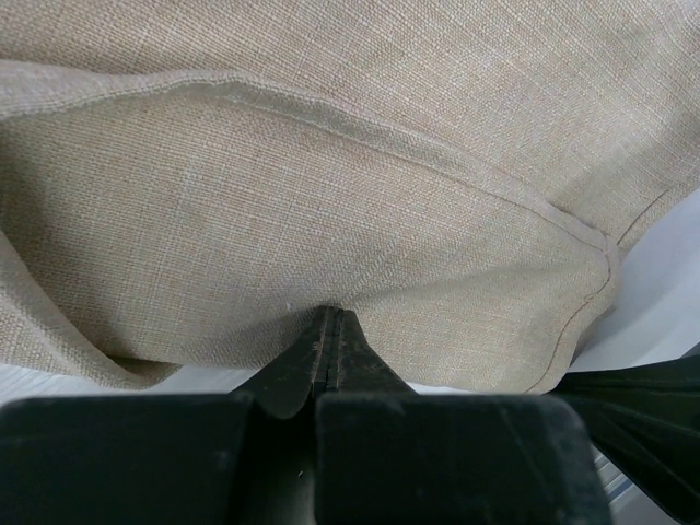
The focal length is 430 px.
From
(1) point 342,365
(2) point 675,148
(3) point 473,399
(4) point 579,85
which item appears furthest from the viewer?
(2) point 675,148

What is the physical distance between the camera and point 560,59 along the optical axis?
14.0 cm

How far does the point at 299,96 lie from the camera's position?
0.112 metres

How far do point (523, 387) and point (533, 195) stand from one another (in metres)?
0.096

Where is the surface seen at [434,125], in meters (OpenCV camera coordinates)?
(0.026, -0.045, 0.135)

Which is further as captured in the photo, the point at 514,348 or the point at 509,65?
the point at 514,348

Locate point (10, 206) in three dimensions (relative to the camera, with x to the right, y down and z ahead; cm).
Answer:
(-8.1, -1.5, 10.0)

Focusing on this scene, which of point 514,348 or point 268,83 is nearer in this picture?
point 268,83

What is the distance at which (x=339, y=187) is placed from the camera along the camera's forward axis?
12.8 centimetres

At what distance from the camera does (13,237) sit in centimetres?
10.2

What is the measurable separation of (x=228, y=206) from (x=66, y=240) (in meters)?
0.041

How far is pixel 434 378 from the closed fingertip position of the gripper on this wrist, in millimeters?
59

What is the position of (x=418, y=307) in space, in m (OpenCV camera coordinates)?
(0.025, 0.015, 0.166)

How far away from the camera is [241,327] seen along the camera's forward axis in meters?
0.137

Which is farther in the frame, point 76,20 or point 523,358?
point 523,358

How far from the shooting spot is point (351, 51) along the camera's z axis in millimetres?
115

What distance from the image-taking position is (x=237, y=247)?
0.124 meters

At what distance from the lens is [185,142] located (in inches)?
4.27

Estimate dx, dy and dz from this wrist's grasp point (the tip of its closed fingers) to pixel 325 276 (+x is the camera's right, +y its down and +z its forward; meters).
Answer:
(-0.003, -0.014, -0.011)

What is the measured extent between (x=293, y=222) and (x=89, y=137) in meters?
0.055

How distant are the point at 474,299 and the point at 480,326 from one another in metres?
0.014

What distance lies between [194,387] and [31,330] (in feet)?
0.170

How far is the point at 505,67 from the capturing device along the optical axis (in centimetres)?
13.4

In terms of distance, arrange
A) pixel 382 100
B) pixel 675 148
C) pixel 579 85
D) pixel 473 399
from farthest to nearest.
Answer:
1. pixel 675 148
2. pixel 579 85
3. pixel 382 100
4. pixel 473 399

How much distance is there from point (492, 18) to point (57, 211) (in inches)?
5.14

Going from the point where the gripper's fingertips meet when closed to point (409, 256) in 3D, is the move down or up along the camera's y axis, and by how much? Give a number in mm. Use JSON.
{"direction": "up", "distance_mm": 20}

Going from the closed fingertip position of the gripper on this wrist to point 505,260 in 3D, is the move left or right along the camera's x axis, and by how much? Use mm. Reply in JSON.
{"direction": "right", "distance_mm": 65}
